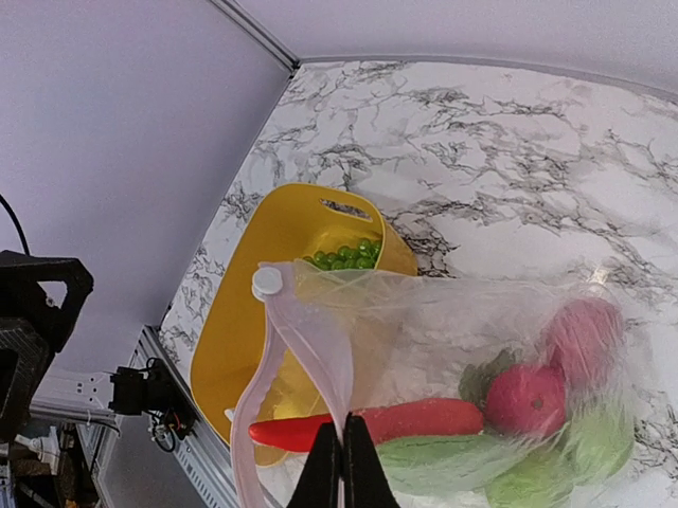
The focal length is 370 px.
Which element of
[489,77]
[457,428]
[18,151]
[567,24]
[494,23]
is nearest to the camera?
[457,428]

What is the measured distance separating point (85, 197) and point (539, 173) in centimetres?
76.3

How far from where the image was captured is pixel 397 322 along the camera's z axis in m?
0.37

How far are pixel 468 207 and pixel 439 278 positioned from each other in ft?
0.32

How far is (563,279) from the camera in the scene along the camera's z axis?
0.32 metres

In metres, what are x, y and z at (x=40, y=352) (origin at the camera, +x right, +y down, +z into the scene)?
(-0.113, 0.040, 0.108)

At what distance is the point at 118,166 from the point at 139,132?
0.08 metres

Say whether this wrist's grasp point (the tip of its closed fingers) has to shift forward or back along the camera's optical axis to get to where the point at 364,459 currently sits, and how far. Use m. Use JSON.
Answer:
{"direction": "back", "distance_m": 0.022}

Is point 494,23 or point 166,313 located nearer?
point 494,23

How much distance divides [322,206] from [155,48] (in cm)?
51.3

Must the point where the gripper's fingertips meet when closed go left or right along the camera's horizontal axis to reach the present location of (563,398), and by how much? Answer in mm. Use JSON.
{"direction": "right", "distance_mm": 193}

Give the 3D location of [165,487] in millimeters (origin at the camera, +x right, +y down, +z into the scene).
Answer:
(-332, 478, 580)

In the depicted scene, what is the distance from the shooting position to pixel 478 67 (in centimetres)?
46.8

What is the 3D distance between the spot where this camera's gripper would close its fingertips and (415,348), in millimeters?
277

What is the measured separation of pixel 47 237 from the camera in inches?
22.37

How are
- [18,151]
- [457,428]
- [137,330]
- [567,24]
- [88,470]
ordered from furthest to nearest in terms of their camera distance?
1. [88,470]
2. [137,330]
3. [18,151]
4. [567,24]
5. [457,428]

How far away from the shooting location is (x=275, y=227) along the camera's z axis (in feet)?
1.60

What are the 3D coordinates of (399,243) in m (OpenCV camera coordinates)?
(0.071, -0.007, 0.369)

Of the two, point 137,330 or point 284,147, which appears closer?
point 284,147

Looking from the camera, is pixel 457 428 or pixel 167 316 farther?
pixel 167 316

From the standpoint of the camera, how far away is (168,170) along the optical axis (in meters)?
0.71

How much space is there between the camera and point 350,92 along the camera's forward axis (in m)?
0.62

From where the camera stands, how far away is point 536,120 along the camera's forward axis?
0.39 meters

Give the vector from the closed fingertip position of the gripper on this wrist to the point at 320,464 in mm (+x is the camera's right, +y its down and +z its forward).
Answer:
(-3, -5, -23)

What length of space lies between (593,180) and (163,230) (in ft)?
2.54

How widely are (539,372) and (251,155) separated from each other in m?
0.66

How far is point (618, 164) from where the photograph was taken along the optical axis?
0.31 m
